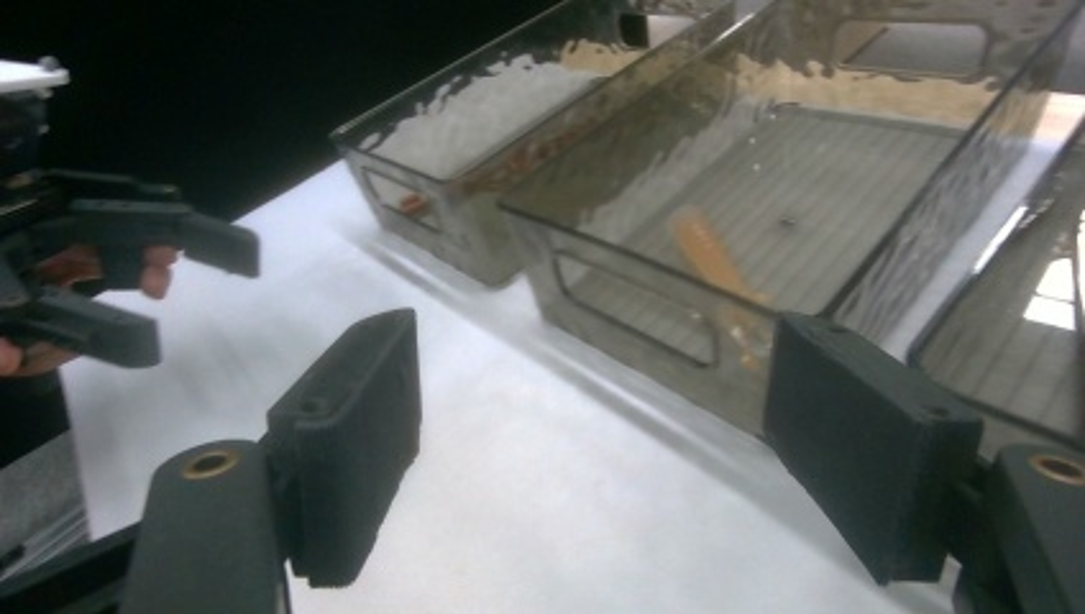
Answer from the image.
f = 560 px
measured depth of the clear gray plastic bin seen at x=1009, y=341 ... 22.5 centimetres
